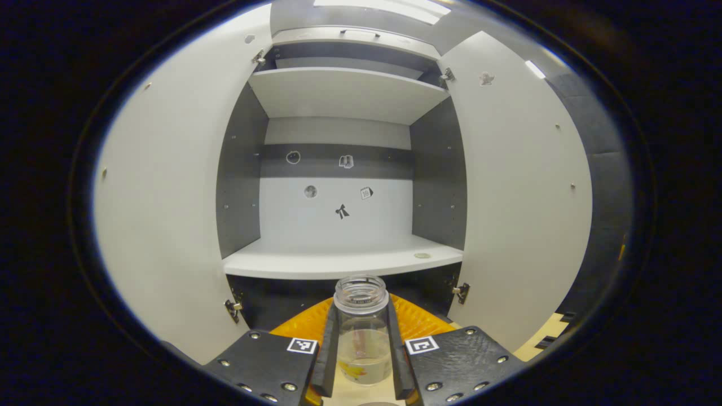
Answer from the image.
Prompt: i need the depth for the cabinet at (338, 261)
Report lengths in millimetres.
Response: The cabinet at (338, 261) sits about 317 millimetres away.

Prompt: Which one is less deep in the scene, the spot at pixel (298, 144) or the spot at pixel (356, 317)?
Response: The spot at pixel (356, 317).

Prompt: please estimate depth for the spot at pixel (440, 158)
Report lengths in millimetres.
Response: Somewhere near 431 millimetres.

